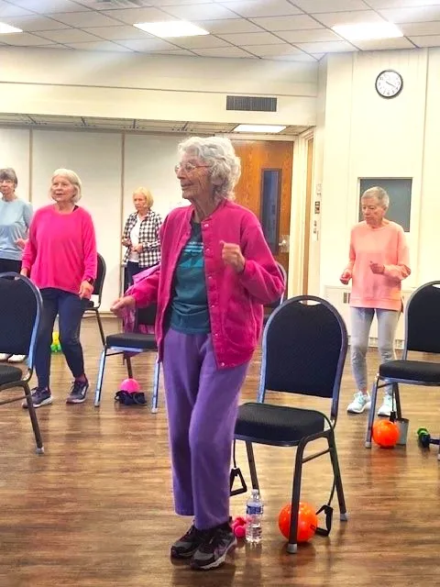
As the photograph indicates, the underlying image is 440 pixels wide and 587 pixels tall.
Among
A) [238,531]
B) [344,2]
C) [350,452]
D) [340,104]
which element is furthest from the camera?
[340,104]

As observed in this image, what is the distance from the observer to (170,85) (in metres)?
8.77

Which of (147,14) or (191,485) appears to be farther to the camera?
(147,14)

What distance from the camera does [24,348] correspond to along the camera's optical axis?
13.5 ft

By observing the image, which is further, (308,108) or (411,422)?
(308,108)

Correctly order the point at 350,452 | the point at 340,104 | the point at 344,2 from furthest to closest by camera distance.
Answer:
the point at 340,104, the point at 344,2, the point at 350,452

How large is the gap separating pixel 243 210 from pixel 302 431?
0.84 meters

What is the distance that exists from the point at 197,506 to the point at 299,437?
457 mm

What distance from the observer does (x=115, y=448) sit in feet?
14.0

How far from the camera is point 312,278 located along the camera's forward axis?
29.7 ft

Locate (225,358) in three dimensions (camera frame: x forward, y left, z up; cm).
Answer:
(265, -2, -22)

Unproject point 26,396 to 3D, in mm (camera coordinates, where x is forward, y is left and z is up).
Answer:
(4004, 983, -523)

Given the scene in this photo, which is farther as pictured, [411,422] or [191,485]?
[411,422]

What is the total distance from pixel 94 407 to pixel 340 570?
270 cm

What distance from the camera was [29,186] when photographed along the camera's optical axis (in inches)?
404

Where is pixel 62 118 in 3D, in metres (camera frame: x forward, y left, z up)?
(9.27, 1.84, 2.05)

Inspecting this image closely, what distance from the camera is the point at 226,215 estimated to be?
272 centimetres

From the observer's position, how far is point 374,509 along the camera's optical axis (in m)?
3.42

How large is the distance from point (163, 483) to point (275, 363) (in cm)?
85

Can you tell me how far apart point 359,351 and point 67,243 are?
2.02 m

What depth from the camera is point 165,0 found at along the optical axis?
6.59 metres

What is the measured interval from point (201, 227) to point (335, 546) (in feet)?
4.33

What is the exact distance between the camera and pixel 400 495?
3.60 metres
